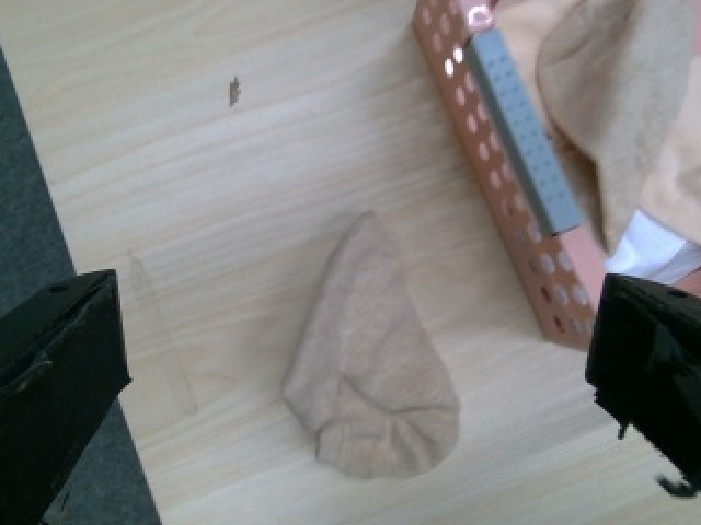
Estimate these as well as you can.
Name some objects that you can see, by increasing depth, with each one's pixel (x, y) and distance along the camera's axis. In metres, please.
beige sock: [612, 75]; 0.208 m
beige sock: [366, 377]; 0.244 m

